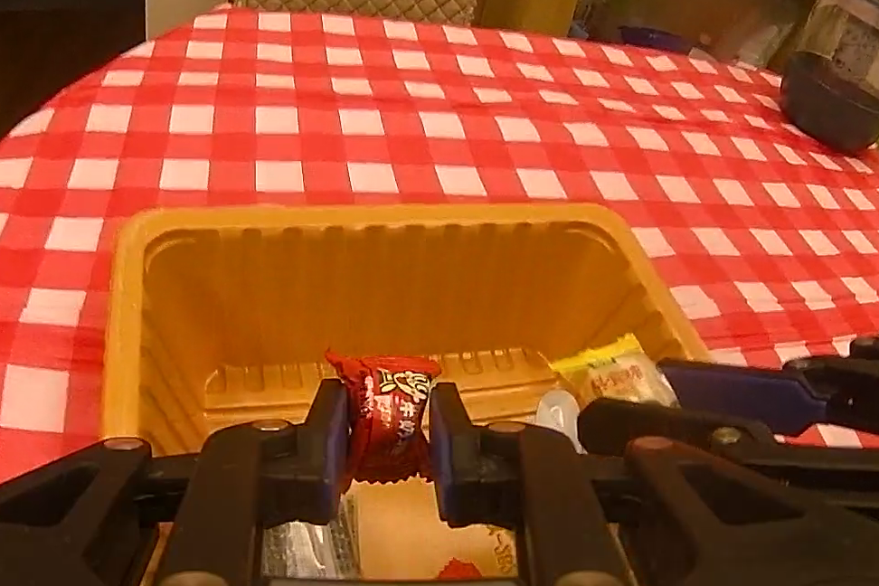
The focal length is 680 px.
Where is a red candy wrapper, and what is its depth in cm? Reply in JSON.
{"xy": [390, 416], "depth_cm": 13.7}
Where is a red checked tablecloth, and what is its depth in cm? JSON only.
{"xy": [411, 113], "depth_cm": 46.5}
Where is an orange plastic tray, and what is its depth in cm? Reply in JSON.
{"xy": [374, 240], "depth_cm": 26.9}
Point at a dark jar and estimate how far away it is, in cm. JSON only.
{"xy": [849, 77], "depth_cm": 53.1}
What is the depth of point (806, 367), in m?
0.162
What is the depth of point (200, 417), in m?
0.255
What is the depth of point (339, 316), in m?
0.282
